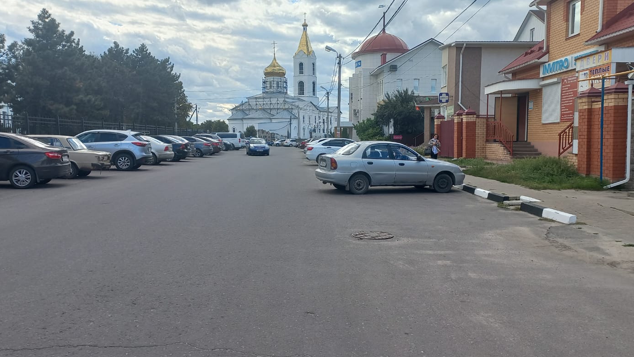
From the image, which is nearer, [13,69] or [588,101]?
[588,101]

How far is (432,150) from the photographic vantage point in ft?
80.7

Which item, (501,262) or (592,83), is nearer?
(501,262)

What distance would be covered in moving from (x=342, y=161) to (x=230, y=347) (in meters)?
10.2

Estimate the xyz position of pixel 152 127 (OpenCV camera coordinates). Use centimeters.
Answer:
(-1539, -473, 5007)

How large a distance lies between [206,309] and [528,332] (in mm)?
2879

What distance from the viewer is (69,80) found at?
38.4 meters

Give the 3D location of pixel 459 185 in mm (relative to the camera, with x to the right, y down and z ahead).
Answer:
(4062, 189, 15206)

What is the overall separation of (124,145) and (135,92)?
1397 inches

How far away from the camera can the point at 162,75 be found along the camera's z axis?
59.2 meters

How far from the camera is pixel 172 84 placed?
60651 millimetres

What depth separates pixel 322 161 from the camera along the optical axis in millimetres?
14904

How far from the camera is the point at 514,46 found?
36.1 metres

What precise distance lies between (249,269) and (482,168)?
15485mm

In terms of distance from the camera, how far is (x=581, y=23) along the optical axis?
20.3 m

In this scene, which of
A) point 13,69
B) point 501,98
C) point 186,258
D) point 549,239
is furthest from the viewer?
point 13,69

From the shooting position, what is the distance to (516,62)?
27.5 metres

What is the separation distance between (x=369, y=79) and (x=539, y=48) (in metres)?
41.1

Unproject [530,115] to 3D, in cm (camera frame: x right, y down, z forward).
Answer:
(1017, -300, 2537)

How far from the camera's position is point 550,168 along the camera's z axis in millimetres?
16372

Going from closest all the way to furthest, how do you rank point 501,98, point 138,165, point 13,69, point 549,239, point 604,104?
point 549,239, point 604,104, point 138,165, point 501,98, point 13,69

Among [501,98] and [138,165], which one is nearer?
[138,165]

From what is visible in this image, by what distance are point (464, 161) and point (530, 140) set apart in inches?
131
